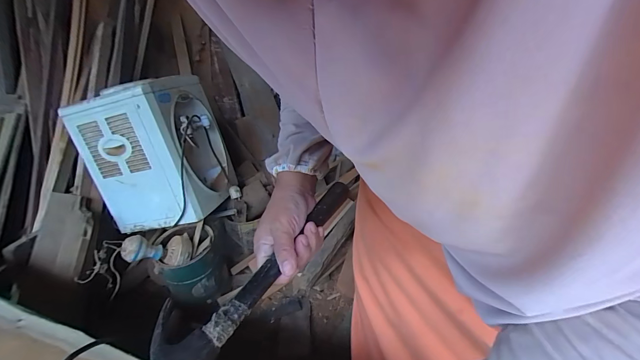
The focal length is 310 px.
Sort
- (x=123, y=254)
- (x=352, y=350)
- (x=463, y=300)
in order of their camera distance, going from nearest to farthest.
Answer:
(x=463, y=300), (x=352, y=350), (x=123, y=254)

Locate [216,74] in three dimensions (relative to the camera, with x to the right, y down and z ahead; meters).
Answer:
(-0.469, -0.478, 1.426)

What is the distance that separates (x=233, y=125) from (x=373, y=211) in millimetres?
1111

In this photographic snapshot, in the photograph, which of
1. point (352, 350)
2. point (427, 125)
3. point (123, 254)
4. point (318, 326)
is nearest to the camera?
point (427, 125)

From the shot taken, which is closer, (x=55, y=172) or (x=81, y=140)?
(x=81, y=140)

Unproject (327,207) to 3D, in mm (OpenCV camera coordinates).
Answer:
(10, 34, 392)

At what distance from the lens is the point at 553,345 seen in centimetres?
19.2

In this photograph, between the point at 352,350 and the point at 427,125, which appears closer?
the point at 427,125

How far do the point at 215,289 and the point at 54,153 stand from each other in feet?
2.53

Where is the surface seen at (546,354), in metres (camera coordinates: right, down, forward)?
(0.139, 0.107, 0.193)

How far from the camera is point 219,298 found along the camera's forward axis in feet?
3.37

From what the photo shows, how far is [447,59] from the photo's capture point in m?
0.10

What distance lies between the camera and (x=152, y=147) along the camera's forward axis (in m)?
0.85

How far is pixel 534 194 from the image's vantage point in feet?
0.40

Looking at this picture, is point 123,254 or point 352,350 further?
point 123,254

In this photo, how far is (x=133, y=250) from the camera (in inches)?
32.63

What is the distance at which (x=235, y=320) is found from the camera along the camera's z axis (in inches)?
11.40

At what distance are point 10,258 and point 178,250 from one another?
65.1 cm

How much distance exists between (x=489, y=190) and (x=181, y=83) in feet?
3.36

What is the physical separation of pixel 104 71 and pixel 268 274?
113.1 cm

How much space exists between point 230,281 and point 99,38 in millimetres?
985

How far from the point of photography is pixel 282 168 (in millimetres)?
382

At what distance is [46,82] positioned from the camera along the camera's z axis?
1110 mm
